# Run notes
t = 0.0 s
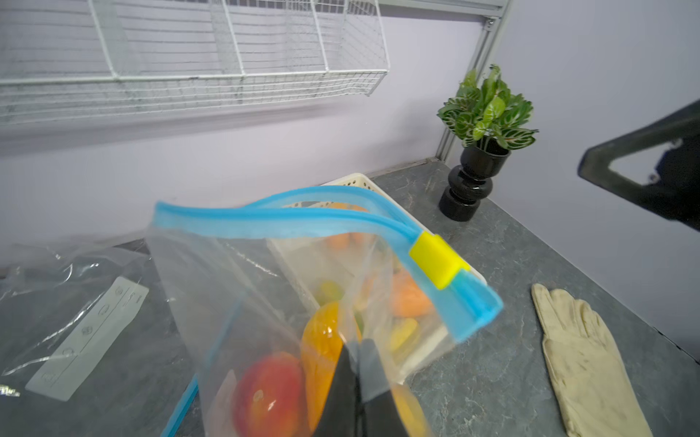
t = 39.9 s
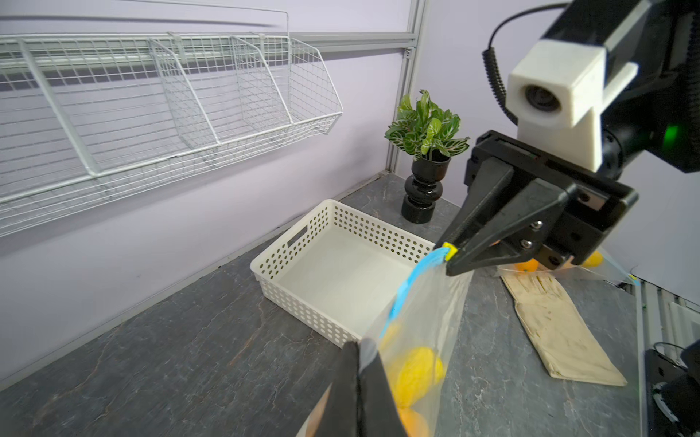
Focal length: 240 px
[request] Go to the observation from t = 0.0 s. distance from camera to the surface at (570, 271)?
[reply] It's 559 millimetres away.
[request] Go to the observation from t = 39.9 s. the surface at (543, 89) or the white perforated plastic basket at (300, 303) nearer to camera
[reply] That would be the surface at (543, 89).
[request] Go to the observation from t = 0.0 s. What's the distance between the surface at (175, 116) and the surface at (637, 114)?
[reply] Close to 868 millimetres.
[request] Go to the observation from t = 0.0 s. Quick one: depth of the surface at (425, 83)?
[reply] The camera is 666 millimetres from the surface at (425, 83).
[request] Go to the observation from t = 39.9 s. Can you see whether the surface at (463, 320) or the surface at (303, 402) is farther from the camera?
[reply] The surface at (463, 320), by depth.
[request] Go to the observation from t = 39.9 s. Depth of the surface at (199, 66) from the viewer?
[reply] 381 millimetres.
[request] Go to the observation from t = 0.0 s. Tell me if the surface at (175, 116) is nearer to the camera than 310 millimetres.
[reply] No.
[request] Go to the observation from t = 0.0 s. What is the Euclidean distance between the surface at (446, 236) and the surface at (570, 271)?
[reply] About 282 millimetres, straight-line.
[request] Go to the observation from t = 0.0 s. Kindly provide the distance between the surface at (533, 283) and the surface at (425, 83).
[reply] Straight line: 527 millimetres.
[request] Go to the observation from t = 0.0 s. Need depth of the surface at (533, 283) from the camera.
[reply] 520 millimetres.
